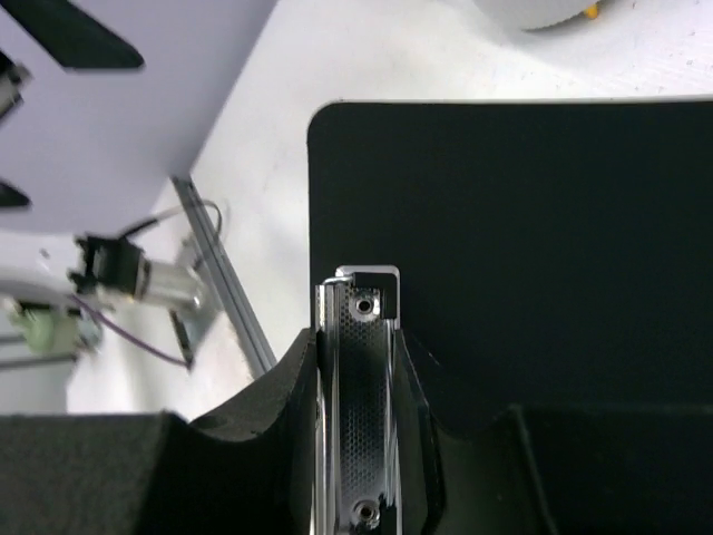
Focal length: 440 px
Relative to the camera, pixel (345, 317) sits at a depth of 13.4 cm.
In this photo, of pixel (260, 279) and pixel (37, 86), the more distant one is pixel (37, 86).
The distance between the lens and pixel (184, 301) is 63.1 cm.
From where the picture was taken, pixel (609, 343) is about 15.0 cm away.
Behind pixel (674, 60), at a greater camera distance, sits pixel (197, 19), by 43.5 cm.
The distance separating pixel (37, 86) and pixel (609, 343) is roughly 83.6 cm.
